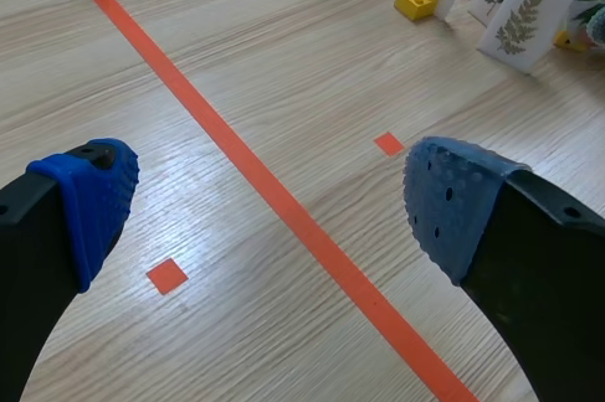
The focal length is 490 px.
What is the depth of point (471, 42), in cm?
52.3
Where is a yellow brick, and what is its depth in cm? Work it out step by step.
Location: (418, 0)
Edges: (395, 1), (436, 1)
Apparent span = 436 - 395 = 41 px
Real span: about 4.3 cm
Depth = focal length * real span / apparent span = 490 * 4.3 / 41 = 51.4 cm
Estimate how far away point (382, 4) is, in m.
0.554
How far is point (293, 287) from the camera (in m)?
0.324
